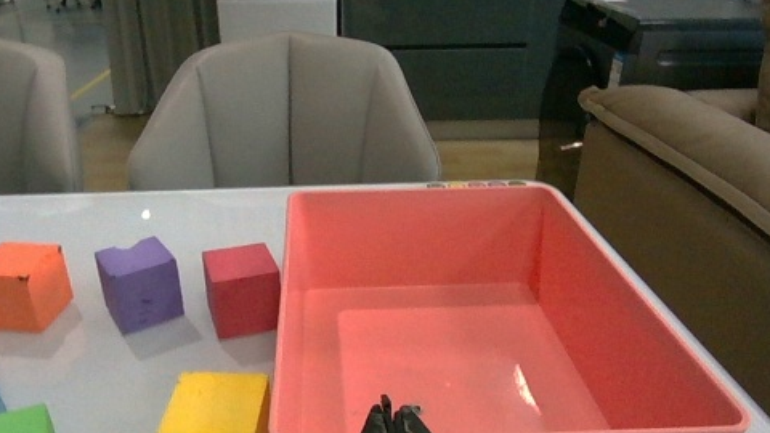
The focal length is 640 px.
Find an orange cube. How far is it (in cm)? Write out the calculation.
Location: (20, 287)
Opposite edges: (19, 242), (19, 329)
Size in pixels = 329 − 242 = 87 px
True size ≈ 8.2 cm
Depth = focal length × true size ÷ size in pixels = 640 × 8.2 ÷ 87 = 60.3 cm
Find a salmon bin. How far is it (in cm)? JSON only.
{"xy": [480, 307], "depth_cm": 60.1}
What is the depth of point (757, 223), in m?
1.064
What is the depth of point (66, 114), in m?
1.023
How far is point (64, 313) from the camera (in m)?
0.618
